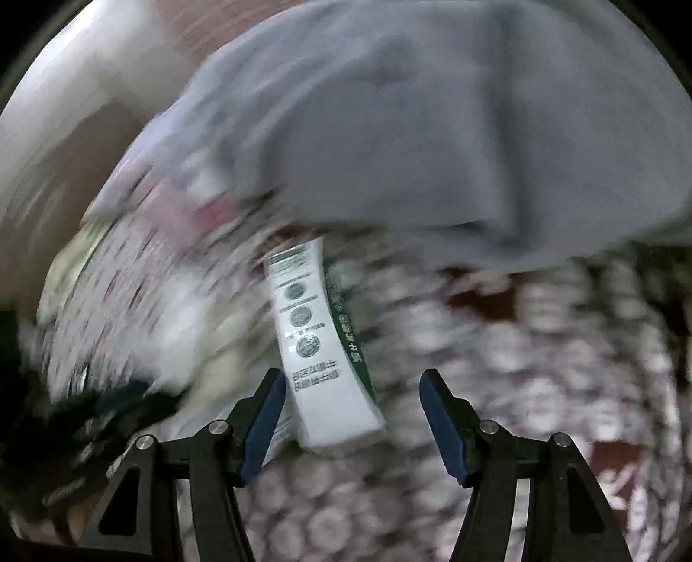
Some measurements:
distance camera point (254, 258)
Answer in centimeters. 26.7 cm
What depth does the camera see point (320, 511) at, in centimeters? 11.2 cm
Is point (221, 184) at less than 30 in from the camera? yes
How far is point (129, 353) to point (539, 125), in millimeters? 458 mm
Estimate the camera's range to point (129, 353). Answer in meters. 0.269 m
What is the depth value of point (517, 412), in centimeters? 10.4 cm
